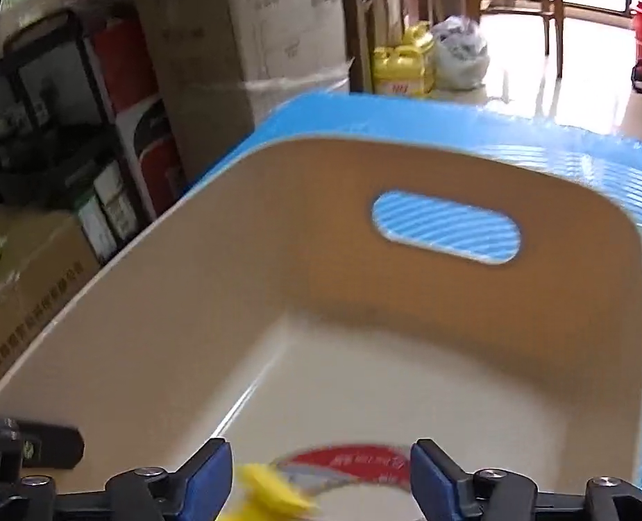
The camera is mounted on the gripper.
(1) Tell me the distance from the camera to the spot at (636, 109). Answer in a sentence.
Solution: From the viewpoint of this photo, the spot at (636, 109) is 61.9 inches away.
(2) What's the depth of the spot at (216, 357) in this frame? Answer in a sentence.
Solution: The z-distance from the camera to the spot at (216, 357) is 10.9 inches.
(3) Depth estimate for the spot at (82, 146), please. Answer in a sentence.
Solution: The z-distance from the camera to the spot at (82, 146) is 38.7 inches.
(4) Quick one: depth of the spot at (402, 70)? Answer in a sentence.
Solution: From where the picture was taken, the spot at (402, 70) is about 56.0 inches away.
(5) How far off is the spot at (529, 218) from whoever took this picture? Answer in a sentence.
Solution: Seen from the camera, the spot at (529, 218) lies at a depth of 9.4 inches.
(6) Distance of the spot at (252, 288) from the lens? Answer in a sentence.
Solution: The camera is separated from the spot at (252, 288) by 11.7 inches.
